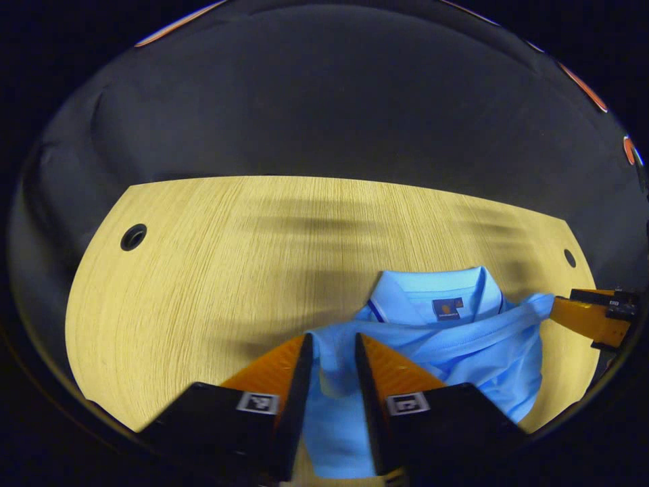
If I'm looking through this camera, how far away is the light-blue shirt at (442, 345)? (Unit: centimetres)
Close to 17.3 centimetres.
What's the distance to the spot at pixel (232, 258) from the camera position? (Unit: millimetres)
The camera is 270 millimetres from the spot at pixel (232, 258).
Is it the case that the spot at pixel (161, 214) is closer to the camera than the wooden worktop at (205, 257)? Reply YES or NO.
NO
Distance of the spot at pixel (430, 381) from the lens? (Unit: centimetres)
Roughly 7.6 centimetres.
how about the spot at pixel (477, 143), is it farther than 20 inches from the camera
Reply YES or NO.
NO
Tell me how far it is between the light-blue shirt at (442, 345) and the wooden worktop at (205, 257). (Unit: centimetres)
They're about 31.5 centimetres apart.
